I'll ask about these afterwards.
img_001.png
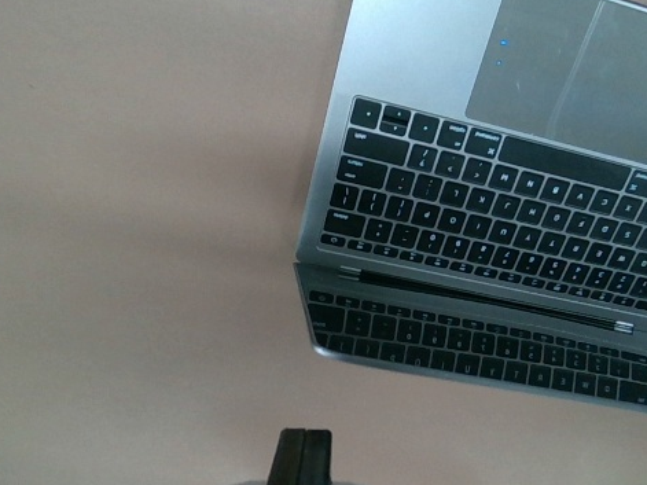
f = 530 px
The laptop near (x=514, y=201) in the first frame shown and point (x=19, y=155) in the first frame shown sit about 0.322 m from each other.
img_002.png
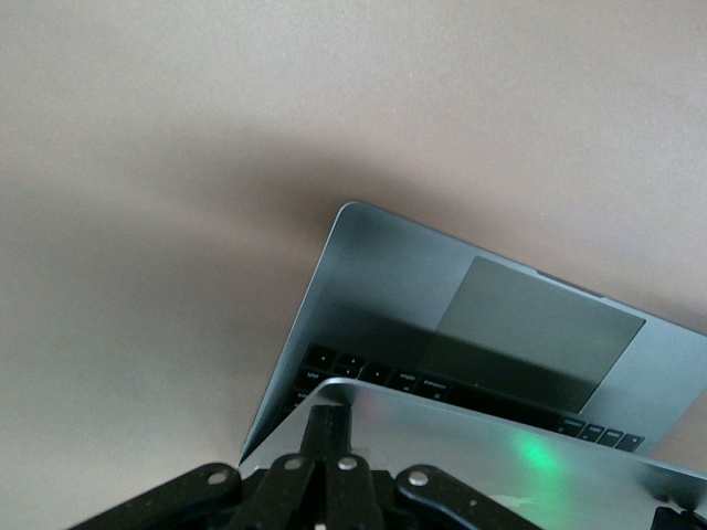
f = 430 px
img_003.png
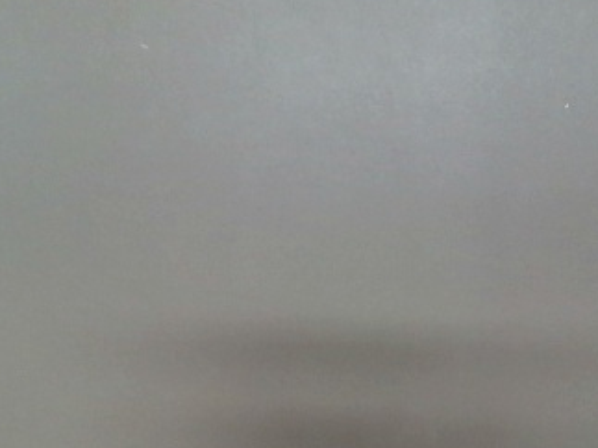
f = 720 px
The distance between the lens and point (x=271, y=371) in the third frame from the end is 0.411 m.
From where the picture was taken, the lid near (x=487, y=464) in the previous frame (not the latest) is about 0.205 m away.
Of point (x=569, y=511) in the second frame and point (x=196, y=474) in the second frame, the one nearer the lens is point (x=196, y=474) in the second frame.
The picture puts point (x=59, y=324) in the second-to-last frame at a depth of 0.247 m.
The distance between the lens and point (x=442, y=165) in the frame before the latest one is 0.233 m.
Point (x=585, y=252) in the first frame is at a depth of 0.373 m.
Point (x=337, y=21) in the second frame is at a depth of 0.200 m.
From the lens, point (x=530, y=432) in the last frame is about 0.558 m away.
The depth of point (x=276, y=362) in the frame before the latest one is 0.273 m.
